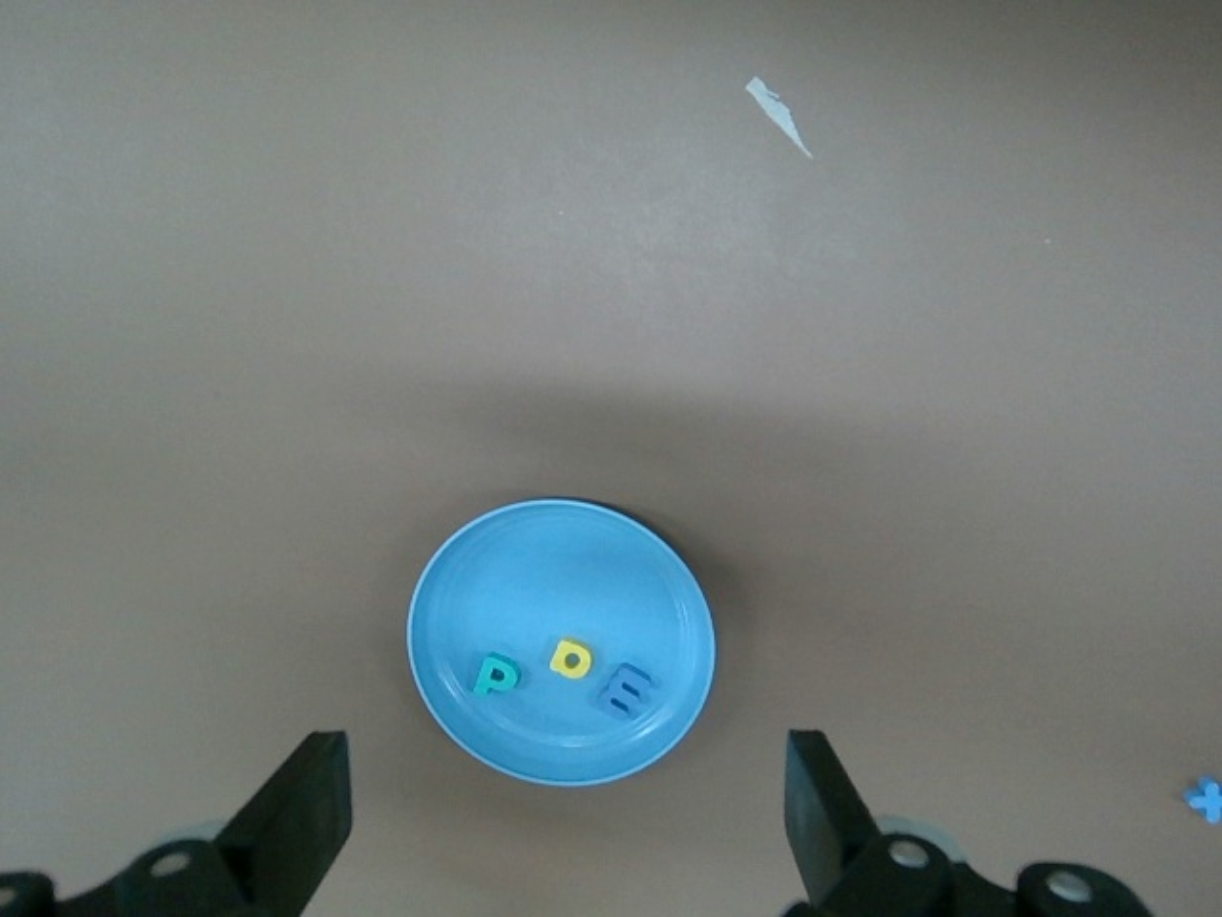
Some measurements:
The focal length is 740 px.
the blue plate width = 19.6 cm
